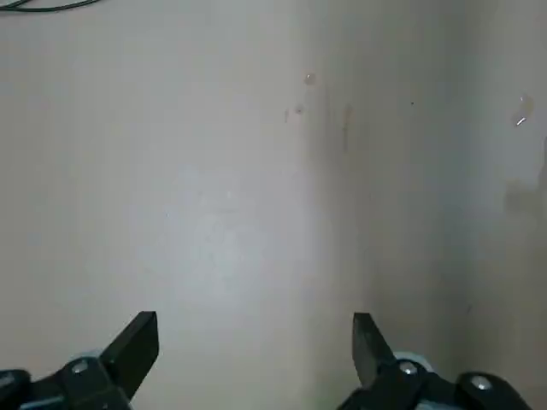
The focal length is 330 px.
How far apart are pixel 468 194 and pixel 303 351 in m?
0.403

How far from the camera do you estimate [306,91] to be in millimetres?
545

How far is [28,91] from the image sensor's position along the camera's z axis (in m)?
0.549

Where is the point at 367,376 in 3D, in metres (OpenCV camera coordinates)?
(0.033, 0.061, 0.120)

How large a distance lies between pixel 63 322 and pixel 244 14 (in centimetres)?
63.3

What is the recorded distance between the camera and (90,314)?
60.9cm

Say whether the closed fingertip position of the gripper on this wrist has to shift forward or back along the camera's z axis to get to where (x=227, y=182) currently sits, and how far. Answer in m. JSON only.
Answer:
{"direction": "forward", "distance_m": 0.413}

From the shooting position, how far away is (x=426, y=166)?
1.835 ft

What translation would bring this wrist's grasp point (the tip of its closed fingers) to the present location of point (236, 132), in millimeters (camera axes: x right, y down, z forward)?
(-57, -180, 400)

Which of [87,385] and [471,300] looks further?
[471,300]

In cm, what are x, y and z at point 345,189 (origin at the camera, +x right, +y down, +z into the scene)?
(12.1, -3.5, 56.8)

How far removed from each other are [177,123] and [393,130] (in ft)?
1.187

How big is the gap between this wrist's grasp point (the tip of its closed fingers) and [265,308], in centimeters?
46.0

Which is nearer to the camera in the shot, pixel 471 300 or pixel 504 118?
pixel 504 118

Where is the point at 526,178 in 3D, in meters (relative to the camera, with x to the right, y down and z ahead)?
(0.426, -0.054, 0.557)

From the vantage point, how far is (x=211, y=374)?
619 millimetres

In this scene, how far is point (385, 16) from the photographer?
0.524 m

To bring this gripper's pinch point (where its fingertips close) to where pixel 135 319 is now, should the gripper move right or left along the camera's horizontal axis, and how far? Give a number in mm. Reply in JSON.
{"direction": "left", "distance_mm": 48}

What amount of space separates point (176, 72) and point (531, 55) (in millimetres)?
573

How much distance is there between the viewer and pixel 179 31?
53.2 centimetres

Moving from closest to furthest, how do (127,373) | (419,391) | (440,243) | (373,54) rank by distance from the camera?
1. (419,391)
2. (127,373)
3. (373,54)
4. (440,243)

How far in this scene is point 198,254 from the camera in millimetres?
587

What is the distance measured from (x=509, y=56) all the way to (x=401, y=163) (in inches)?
9.34

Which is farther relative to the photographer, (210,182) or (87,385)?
(210,182)

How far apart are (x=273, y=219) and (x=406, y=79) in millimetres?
319

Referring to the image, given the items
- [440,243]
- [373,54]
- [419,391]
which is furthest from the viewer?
[440,243]

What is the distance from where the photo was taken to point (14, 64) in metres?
0.542
